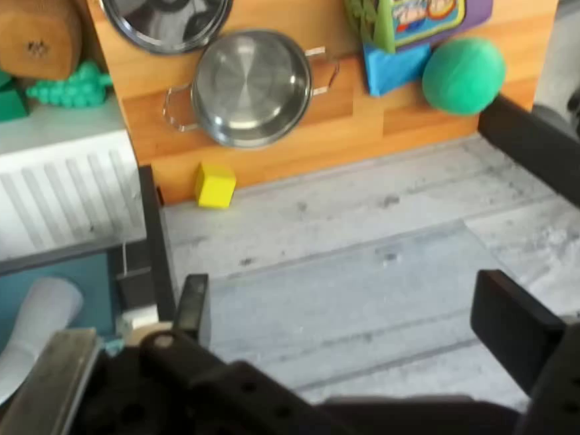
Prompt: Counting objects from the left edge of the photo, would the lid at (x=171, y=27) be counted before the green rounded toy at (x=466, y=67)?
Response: yes

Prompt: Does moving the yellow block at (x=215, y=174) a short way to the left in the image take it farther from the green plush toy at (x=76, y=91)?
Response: no

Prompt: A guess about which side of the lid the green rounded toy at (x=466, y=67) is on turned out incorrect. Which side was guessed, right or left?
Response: left

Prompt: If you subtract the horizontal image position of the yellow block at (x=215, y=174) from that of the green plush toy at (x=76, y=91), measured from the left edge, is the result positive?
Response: no

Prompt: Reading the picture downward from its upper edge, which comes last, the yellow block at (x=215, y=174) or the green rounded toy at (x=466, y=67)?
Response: the yellow block

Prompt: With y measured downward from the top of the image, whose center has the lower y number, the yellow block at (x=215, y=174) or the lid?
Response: the lid

